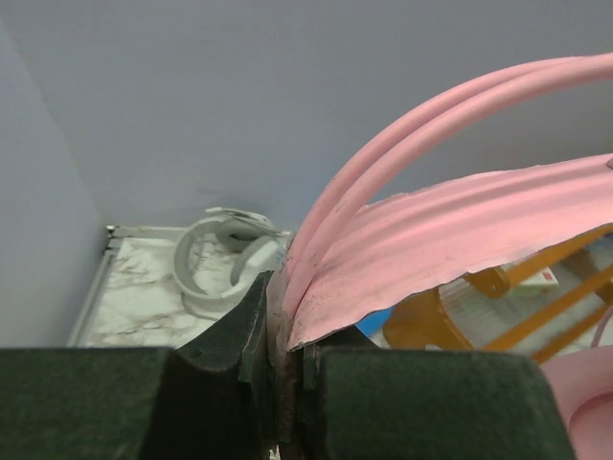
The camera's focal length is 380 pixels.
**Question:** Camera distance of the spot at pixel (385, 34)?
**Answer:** 49.7 centimeters

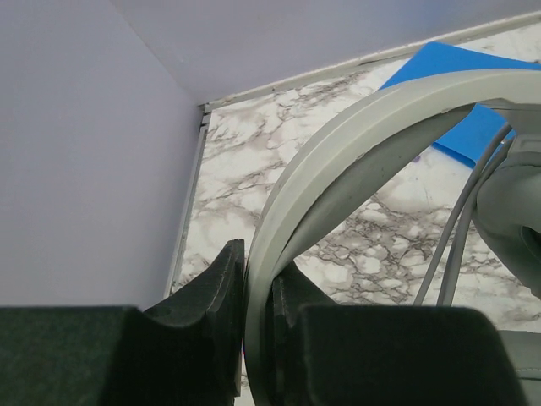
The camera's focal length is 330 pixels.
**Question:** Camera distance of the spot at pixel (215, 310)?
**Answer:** 7.2 centimeters

